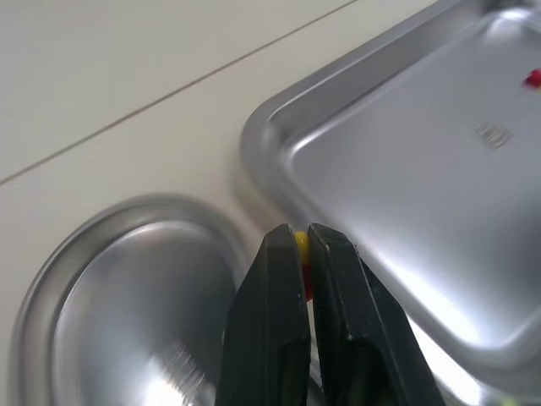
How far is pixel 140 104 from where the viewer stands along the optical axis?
0.24 meters

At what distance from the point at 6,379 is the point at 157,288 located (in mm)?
70

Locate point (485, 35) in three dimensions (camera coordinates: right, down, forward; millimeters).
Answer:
(176, -139, 275)

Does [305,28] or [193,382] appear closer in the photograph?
[193,382]

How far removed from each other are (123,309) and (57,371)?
3.8 cm

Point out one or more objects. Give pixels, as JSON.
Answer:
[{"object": "red-yellow capsule", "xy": [300, 245]}]

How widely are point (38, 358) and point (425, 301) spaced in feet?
0.61

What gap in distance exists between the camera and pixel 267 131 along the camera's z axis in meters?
0.19

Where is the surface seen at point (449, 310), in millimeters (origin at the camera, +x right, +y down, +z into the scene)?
(88, 54, 166)

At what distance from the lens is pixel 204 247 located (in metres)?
0.17

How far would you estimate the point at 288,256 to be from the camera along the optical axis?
7.6 centimetres

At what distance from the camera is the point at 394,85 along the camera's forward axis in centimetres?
24.3

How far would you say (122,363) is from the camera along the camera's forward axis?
0.513 feet

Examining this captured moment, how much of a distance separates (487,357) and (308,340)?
0.468 ft

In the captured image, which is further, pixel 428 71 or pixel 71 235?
pixel 428 71

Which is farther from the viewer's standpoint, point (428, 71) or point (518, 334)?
point (428, 71)

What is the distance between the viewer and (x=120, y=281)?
0.17m

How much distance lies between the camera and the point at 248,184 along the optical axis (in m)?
0.20
